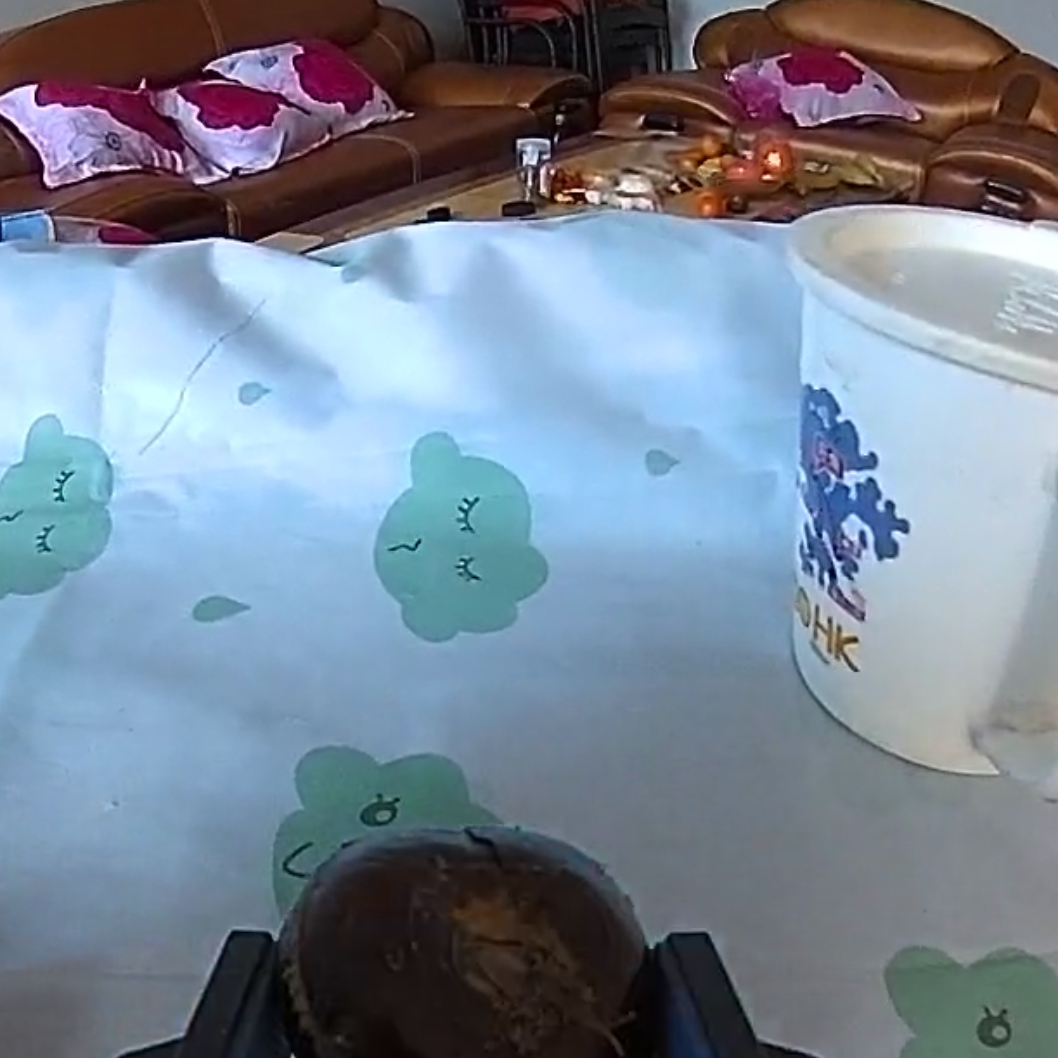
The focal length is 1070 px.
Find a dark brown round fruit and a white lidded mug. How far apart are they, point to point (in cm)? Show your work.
Dark brown round fruit: pixel (464, 1036), depth: about 10.1 cm
White lidded mug: pixel (987, 515), depth: about 16.4 cm
Offset in the image plane: about 11.0 cm
Depth offset = 16.4 - 10.1 = 6.3 cm
Total distance = sqrt(offset in the image plane^2 + depth offset^2) = sqrt(11.0^2 + 6.3^2) = 12.7 cm
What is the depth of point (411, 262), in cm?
30.0
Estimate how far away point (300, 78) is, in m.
2.564
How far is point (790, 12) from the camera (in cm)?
300.3
